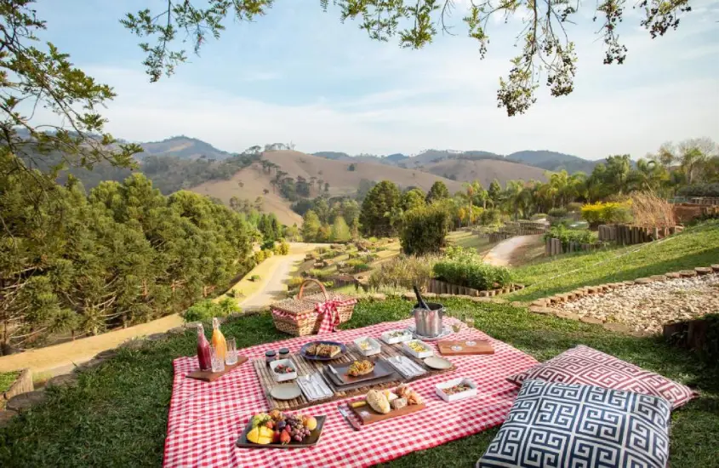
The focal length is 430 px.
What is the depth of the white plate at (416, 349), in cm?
372.1
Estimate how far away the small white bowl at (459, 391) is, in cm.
317.4
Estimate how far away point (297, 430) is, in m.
2.613
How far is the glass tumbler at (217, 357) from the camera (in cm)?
362.9
